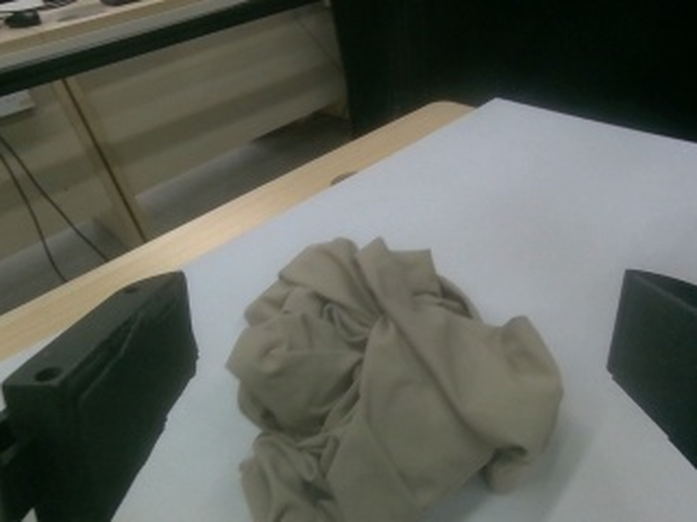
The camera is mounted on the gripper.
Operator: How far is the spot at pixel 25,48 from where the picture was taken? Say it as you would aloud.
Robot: one hundred eleven centimetres
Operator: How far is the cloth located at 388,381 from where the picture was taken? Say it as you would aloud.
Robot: twenty-three centimetres
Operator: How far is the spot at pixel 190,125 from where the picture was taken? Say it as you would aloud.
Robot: one hundred fifty-five centimetres
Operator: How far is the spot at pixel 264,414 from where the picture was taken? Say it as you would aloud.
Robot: twenty-four centimetres
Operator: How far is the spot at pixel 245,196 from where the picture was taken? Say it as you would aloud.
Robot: fifty-six centimetres
